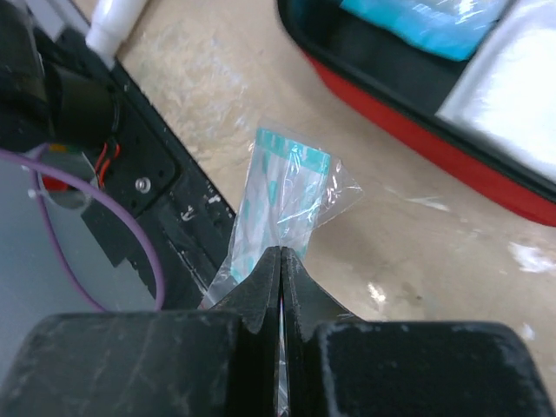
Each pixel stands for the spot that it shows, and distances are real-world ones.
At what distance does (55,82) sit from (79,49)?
0.101 m

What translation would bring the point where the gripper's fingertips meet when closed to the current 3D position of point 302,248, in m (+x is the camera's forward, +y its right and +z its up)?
(0.017, 0.010, 0.001)

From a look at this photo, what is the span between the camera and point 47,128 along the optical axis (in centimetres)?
24.2

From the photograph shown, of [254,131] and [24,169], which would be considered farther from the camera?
[24,169]

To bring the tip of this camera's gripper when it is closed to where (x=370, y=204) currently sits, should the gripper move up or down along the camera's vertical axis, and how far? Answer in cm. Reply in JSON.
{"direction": "up", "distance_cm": 2.5}

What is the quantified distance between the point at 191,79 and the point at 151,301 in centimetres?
20.1

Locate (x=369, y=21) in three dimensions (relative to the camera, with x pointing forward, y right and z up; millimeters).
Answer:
(233, 58, 133)

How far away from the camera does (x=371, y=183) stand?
0.248m

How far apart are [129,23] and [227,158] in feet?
0.511

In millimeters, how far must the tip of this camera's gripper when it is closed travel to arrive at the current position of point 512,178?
110

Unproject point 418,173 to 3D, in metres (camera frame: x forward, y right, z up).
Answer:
(0.237, 0.093, 0.028)

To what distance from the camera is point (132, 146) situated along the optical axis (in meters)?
0.310

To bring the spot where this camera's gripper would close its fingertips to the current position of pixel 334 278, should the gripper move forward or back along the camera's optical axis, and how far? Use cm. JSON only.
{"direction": "forward", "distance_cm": 10.9}

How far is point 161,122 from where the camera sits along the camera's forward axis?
307mm

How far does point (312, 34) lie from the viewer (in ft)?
0.728

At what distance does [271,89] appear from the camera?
0.896ft

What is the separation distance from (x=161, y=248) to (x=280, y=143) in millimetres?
177

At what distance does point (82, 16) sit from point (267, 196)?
31.2 centimetres

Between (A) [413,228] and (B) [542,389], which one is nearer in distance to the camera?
(B) [542,389]

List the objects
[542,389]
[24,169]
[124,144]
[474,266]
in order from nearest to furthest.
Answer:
[542,389] < [474,266] < [124,144] < [24,169]

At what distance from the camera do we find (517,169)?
0.149m

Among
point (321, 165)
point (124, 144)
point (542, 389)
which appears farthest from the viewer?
point (124, 144)

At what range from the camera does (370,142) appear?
0.248m

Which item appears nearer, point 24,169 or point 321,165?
point 321,165

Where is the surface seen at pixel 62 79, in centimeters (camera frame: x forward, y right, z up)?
(25.8, -17.0, 10.3)

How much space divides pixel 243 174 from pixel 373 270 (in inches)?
5.02

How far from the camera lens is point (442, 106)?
0.220m
